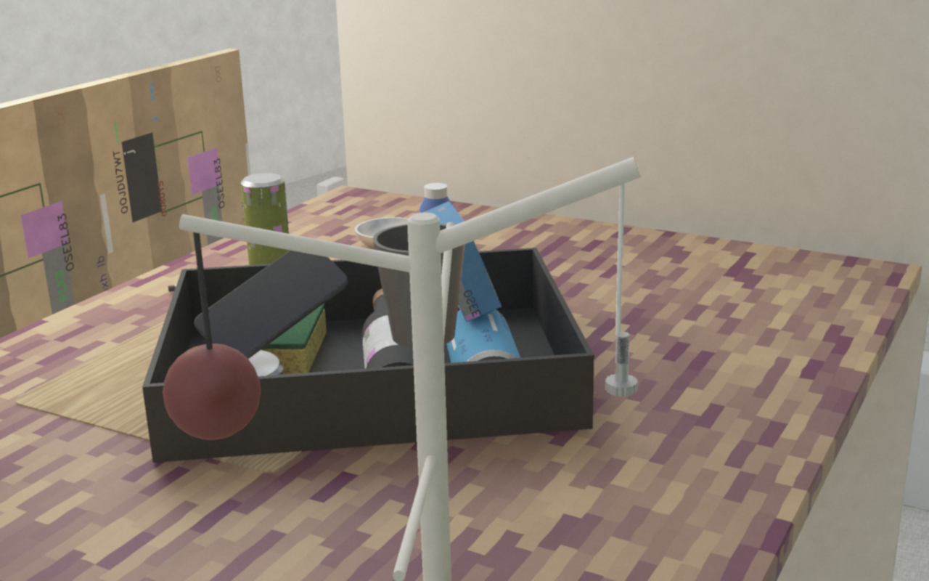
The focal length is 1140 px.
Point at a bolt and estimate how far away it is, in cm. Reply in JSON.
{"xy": [621, 376], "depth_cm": 67.1}
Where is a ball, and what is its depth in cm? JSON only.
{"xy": [211, 391], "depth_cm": 67.5}
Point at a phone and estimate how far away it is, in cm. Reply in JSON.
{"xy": [273, 301], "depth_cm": 113.8}
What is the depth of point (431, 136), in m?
1.769
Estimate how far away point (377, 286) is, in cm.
129.4
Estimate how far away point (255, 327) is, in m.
1.123
